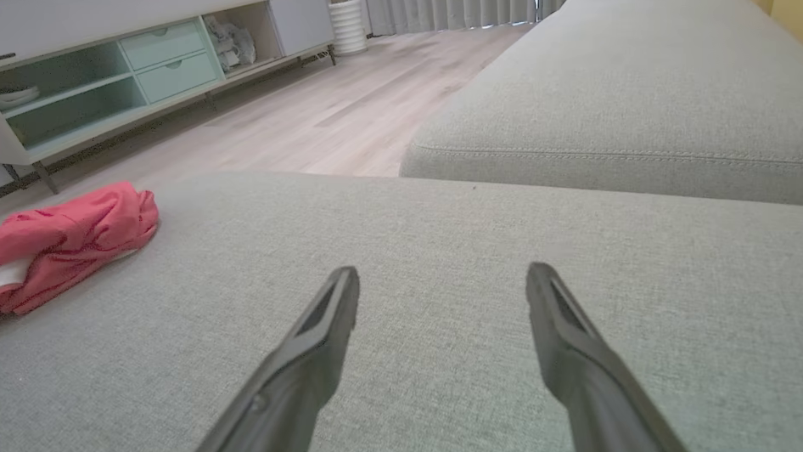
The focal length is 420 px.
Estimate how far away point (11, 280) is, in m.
0.27
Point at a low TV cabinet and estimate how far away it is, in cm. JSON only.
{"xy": [122, 74], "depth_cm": 185.6}
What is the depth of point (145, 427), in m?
0.18
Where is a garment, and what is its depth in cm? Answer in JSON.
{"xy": [38, 248], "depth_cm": 28.0}
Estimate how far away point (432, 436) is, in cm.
15.4
